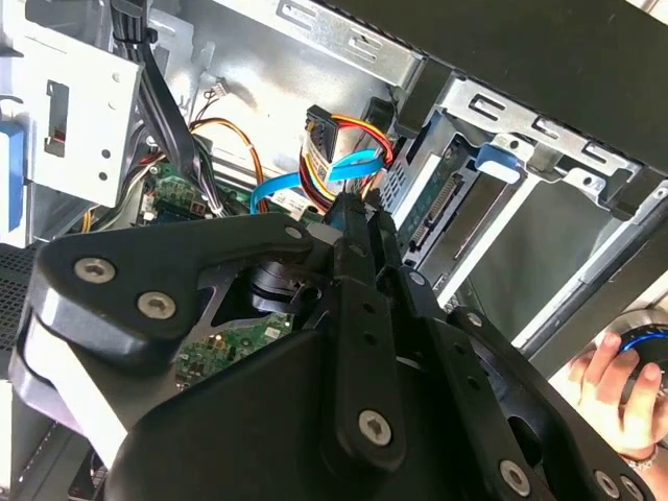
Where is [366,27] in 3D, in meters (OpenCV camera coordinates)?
(0.011, -0.068, 0.126)

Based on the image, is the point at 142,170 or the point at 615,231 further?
the point at 142,170

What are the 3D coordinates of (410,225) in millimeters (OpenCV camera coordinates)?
(36, -10, 191)

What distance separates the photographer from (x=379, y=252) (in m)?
0.137

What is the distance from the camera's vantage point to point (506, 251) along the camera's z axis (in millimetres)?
272

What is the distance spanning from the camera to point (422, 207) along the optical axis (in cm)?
18.6

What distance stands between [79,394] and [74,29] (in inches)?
5.74

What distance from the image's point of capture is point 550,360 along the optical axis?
19.7cm

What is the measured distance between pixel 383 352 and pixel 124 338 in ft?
0.150

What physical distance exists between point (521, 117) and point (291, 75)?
19.5cm

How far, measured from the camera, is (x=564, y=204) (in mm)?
230

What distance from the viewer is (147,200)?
12.69 inches

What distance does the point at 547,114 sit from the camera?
0.445 ft

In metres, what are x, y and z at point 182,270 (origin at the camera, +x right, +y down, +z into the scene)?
(-0.029, 0.004, 0.080)

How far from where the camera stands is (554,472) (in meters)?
0.084

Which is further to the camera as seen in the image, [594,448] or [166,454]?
[594,448]

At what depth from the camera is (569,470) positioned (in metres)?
0.080

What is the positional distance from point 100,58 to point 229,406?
13.3 cm

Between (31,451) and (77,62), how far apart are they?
334mm

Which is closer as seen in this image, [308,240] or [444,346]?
[444,346]

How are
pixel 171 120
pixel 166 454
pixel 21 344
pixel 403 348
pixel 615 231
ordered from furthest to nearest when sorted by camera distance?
pixel 171 120
pixel 615 231
pixel 403 348
pixel 21 344
pixel 166 454

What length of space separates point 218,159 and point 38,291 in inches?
10.75

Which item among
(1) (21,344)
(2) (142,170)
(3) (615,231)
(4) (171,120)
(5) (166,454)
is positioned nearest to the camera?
(5) (166,454)
